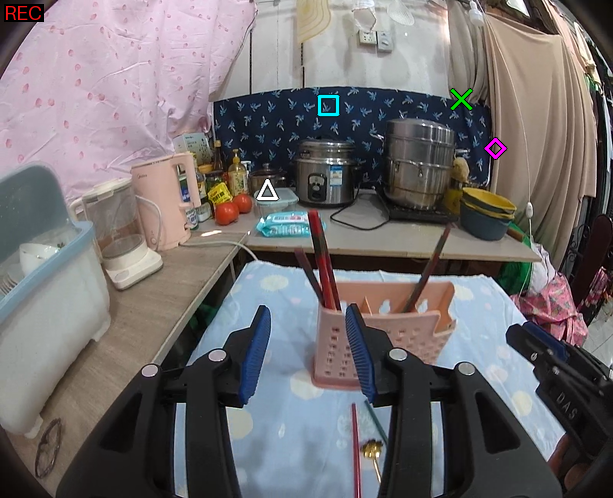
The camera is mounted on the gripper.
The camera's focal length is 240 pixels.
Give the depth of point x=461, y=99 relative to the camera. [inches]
Measured from the camera, point x=461, y=99 is 34.4 in away.
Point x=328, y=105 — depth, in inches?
The estimated depth of point x=328, y=105 from the camera is 37.6 in.
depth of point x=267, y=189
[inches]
From the lens, point x=267, y=189 is about 36.5 in away.
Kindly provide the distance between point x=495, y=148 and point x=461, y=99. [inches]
The vector from point x=495, y=148 to point x=461, y=99 has a length of 13.1 in.
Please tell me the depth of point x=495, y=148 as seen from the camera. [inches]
In this image, the depth of point x=495, y=148 is roughly 31.8 in.
